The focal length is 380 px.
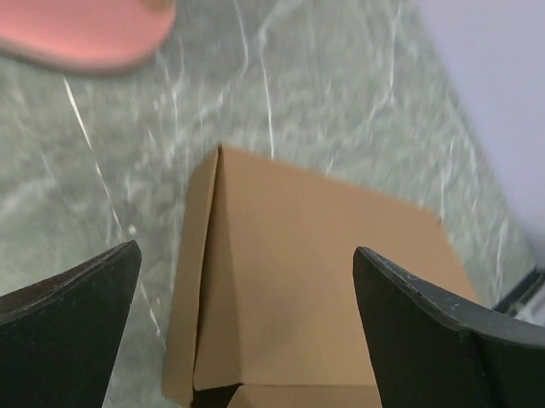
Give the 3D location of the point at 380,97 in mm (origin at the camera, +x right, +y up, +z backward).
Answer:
(151, 149, -537)

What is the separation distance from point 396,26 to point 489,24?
155 mm

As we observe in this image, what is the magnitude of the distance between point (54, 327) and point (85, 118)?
0.266 m

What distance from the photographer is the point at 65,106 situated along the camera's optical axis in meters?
0.305

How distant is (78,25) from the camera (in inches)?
11.85

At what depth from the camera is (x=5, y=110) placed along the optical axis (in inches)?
11.02

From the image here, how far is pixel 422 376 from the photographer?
0.086 meters

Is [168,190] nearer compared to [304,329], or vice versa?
[304,329]

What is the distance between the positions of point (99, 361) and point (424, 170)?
513 mm

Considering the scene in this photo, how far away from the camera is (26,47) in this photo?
279 mm

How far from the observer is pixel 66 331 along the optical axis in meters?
0.093

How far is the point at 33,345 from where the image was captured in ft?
0.260

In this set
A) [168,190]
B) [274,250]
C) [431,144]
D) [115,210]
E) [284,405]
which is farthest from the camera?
[431,144]

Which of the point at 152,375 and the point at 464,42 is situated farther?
the point at 464,42

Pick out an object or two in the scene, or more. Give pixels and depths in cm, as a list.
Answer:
- box [319,264]: 28.7 cm

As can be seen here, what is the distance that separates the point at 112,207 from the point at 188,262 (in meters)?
0.078

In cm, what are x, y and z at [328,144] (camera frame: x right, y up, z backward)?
(6.6, 7.0, -45.3)

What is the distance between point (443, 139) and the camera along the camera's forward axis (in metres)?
0.593
